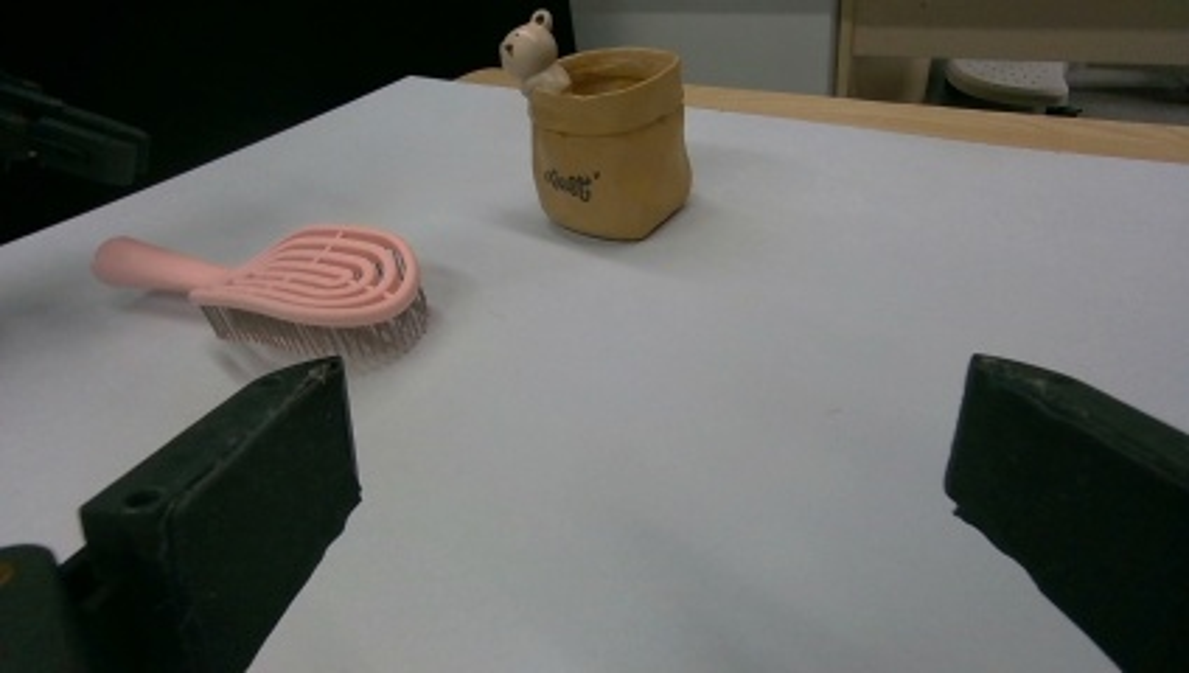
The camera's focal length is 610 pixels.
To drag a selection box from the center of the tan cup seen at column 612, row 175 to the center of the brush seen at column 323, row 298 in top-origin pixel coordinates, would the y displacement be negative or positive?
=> positive
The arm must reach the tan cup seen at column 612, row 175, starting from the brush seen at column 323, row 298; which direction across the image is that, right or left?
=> right
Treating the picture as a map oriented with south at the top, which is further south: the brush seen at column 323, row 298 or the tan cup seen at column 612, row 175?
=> the tan cup
